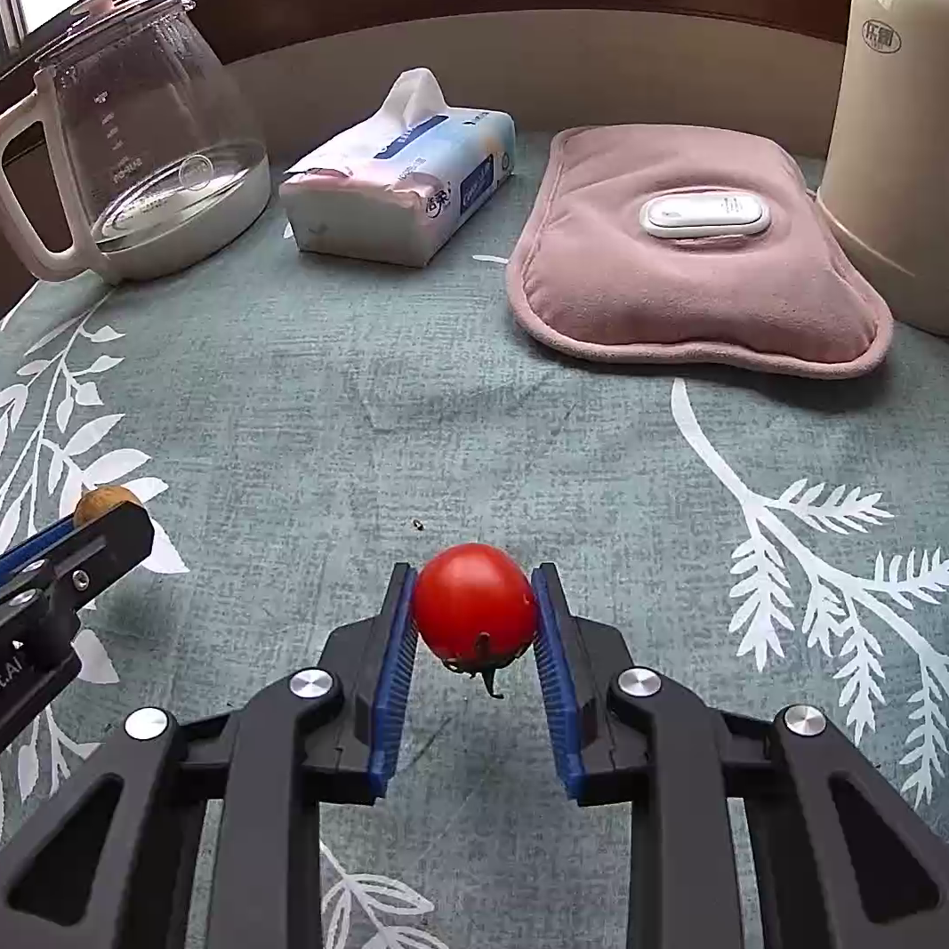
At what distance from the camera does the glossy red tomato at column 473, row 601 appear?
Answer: About 99 mm.
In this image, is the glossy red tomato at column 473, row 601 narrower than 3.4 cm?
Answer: Yes.
